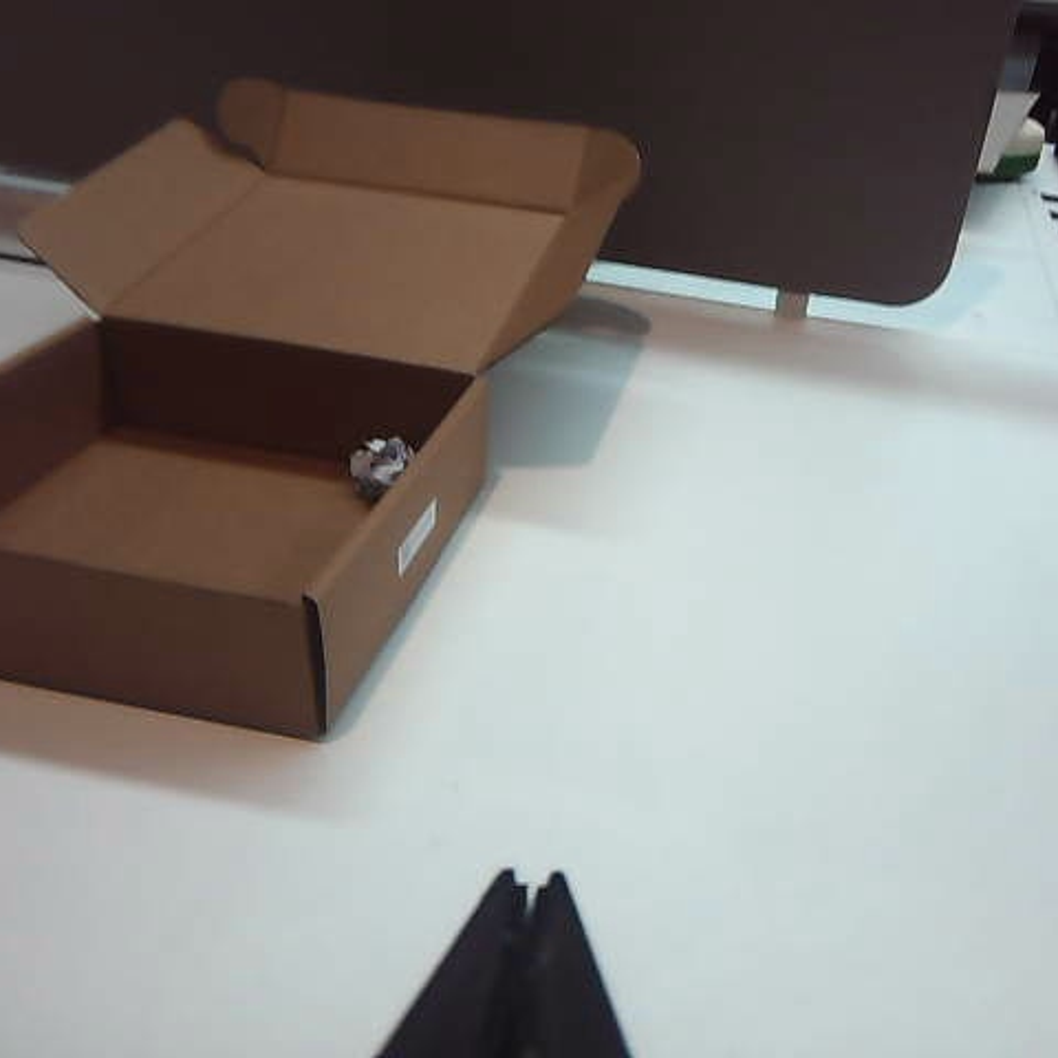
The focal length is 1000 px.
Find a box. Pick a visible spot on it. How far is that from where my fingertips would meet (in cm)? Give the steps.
Where the fingertips would meet: at (536, 916), depth ≈ 9.6 cm
Box: at (144, 530), depth ≈ 45.3 cm
Ahead = object depth − fingertip depth = 45.3 − 9.6 = 35.7 cm
Right of the fingertips ≈ -21.0 cm
Down from the fingertips ≈ -3.5 cm
Total distance = √(ahead² + right² + down²) = √(35.7² + (-21.0)² + (-3.5)²) = 41.6 cm
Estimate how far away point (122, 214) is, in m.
0.541
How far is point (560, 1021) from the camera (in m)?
0.078
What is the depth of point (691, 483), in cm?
52.8
